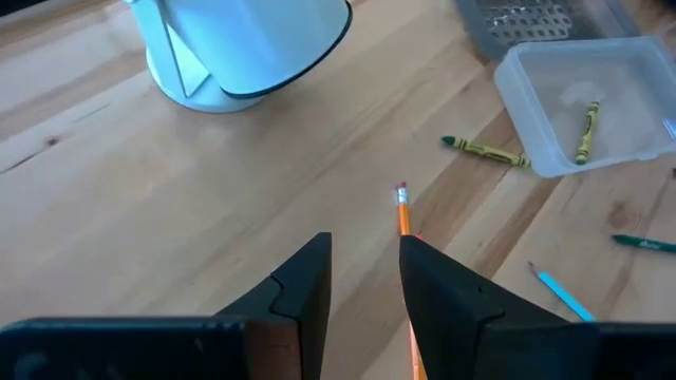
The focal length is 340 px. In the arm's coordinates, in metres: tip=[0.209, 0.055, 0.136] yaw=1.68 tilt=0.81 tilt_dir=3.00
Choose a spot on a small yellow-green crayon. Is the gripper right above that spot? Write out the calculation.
Small yellow-green crayon: pixel (518, 159)
Spot straight below the gripper: (303, 305)
Offset right in the picture ≈ 0.197 m
Offset up in the picture ≈ 0.136 m
Picture right, in the arm's axes = (cos(yaw), sin(yaw)) = (cos(1.68), sin(1.68)) = (-0.109, 0.994)
Picture up, in the arm's axes = (-sin(yaw), cos(yaw)) = (-0.994, -0.109)
Move = offset right × picture right + offset up × picture up = 0.197 × (-0.109, 0.994) + 0.136 × (-0.994, -0.109) = (-0.157, 0.181) m
Goal = tip + move = (0.209, 0.055) + (-0.157, 0.181) = (0.052, 0.236) m
Length of the move = √((-0.157)² + 0.181²) = 0.240 m
Lined up (within 0.02 m)? 0.240 ≥ 0.02, so no
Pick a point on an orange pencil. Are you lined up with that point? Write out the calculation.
Orange pencil: pixel (402, 193)
Spot straight below the gripper: (303, 305)
Offset right in the picture ≈ 0.077 m
Offset up in the picture ≈ 0.089 m
Picture right, in the arm's axes = (cos(yaw), sin(yaw)) = (cos(1.68), sin(1.68)) = (-0.109, 0.994)
Picture up, in the arm's axes = (-sin(yaw), cos(yaw)) = (-0.994, -0.109)
Move = offset right × picture right + offset up × picture up = 0.077 × (-0.109, 0.994) + 0.089 × (-0.994, -0.109) = (-0.097, 0.067) m
Goal = tip + move = (0.209, 0.055) + (-0.097, 0.067) = (0.112, 0.122) m
Length of the move = √((-0.097)² + 0.067²) = 0.118 m
Lined up (within 0.02 m)? 0.118 ≥ 0.02, so no
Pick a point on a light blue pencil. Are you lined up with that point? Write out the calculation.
Light blue pencil: pixel (545, 278)
Spot straight below the gripper: (303, 305)
Offset right in the picture ≈ 0.203 m
Offset up in the picture ≈ 0.026 m
Picture right, in the arm's axes = (cos(yaw), sin(yaw)) = (cos(1.68), sin(1.68)) = (-0.109, 0.994)
Picture up, in the arm's axes = (-sin(yaw), cos(yaw)) = (-0.994, -0.109)
Move = offset right × picture right + offset up × picture up = 0.203 × (-0.109, 0.994) + 0.026 × (-0.994, -0.109) = (-0.048, 0.199) m
Goal = tip + move = (0.209, 0.055) + (-0.048, 0.199) = (0.161, 0.254) m
Length of the move = √((-0.048)² + 0.199²) = 0.205 m
Lined up (within 0.02 m)? 0.205 ≥ 0.02, so no
